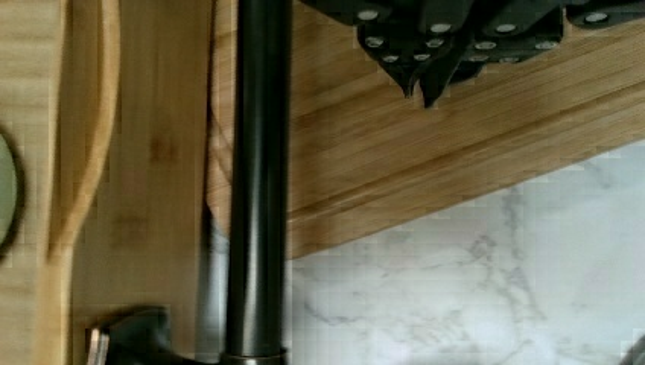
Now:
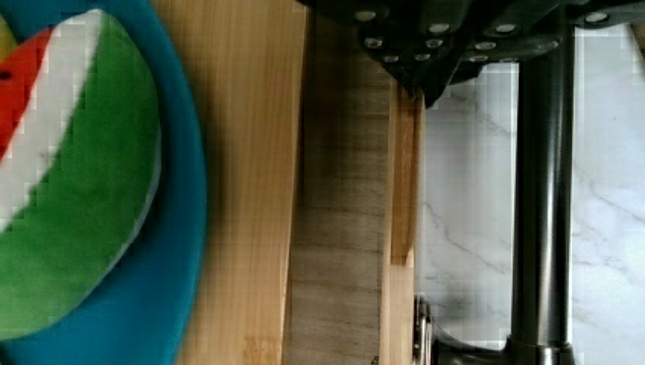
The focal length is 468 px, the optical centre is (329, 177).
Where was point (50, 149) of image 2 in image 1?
out of view
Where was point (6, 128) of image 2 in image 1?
out of view
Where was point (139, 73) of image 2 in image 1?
out of view
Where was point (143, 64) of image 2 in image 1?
out of view
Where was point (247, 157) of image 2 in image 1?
out of view
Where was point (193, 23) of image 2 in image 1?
out of view
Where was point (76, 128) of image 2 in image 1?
out of view
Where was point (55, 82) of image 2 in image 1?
out of view
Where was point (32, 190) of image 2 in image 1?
out of view
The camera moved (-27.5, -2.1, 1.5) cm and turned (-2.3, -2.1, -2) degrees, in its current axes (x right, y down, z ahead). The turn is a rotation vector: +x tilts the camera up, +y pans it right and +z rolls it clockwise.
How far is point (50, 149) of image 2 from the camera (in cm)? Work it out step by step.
Match in image 1: out of view, so can't triangulate
Depth ≈ 13.4 cm
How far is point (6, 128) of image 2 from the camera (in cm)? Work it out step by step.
Match in image 1: out of view, so can't triangulate
Depth ≈ 13.4 cm
